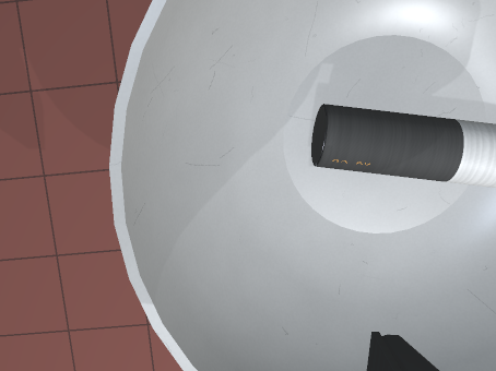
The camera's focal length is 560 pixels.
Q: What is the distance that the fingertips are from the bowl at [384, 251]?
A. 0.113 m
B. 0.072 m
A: A. 0.113 m
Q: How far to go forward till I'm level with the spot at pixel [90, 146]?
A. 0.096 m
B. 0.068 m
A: A. 0.096 m
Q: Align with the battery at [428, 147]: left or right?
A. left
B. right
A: B. right
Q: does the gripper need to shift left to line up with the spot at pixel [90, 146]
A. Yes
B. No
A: A. Yes
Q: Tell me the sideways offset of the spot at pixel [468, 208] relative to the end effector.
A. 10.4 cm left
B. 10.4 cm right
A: B. 10.4 cm right
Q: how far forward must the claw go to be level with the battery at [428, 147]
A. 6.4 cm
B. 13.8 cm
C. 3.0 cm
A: A. 6.4 cm
